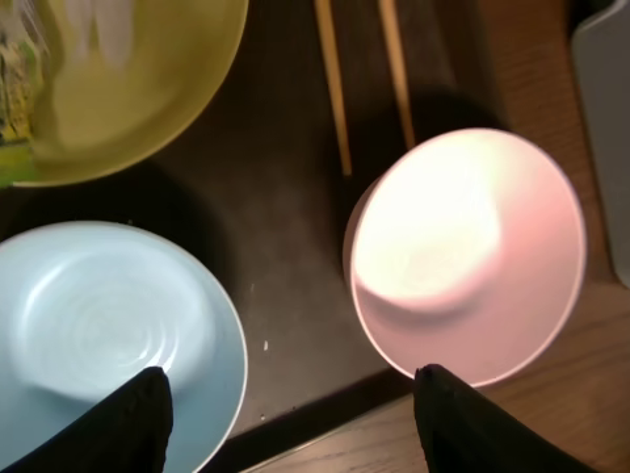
1. Taking depth into account, what's the distance between the spot at 154,359 and the spot at 444,199? Measure in centimetres. Digits only.
17.5
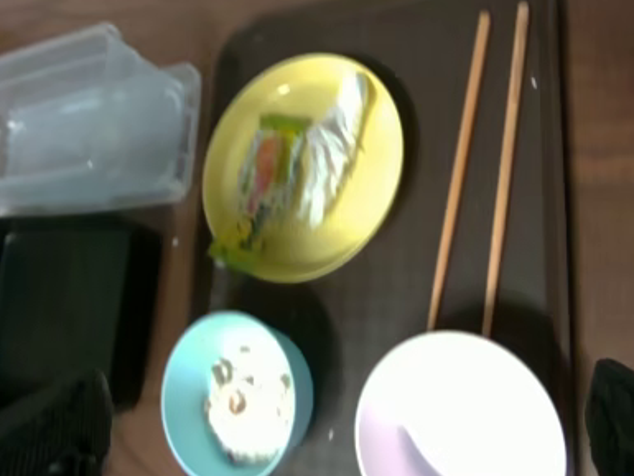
2. Taking depth into account, what's the distance between the spot at 562,200 and the spot at 407,323? Measure in centimetres. Digits only.
13.1
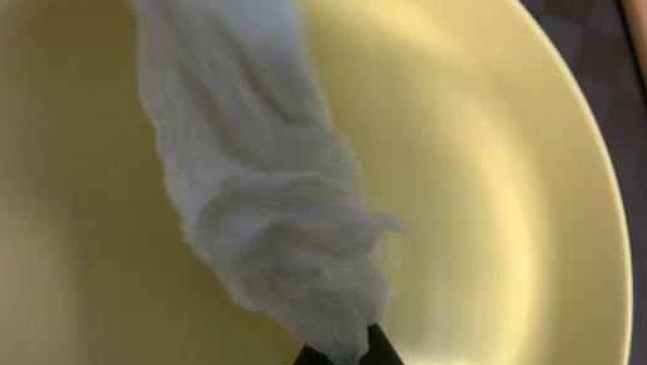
3. Taking depth into account, what's the distance between the spot at 448,123 and the spot at 530,35? Measure in centimetres. Digits only.
2.5
